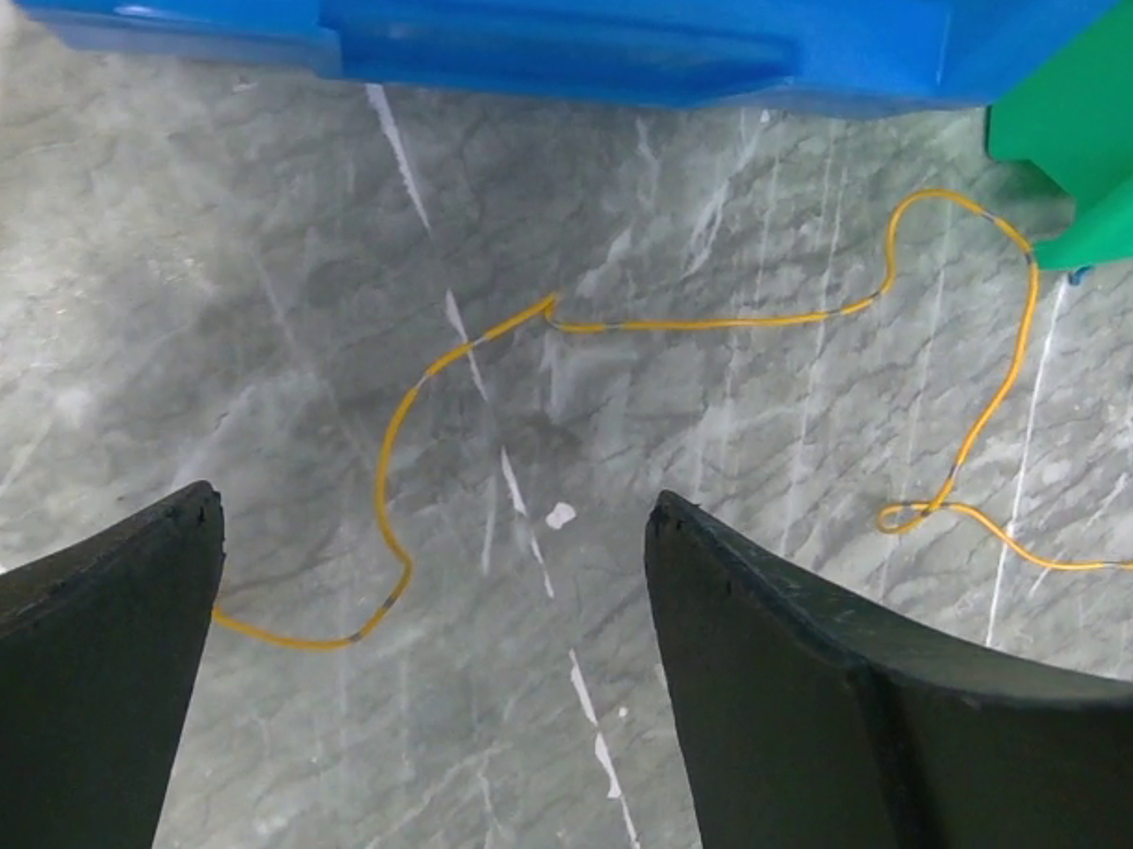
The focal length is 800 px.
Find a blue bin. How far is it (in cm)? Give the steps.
Position in the image: (848, 38)
Opposite edges: (62, 38), (1070, 38)
Size in the image = 1070 - 62 = 1008 px
Real size ≈ 15.7 cm
Depth = focal length × real size / size in the image = 800 × 15.7 / 1008 = 12.5 cm
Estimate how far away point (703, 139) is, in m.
0.183
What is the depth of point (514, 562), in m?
0.196
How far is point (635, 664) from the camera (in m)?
0.211
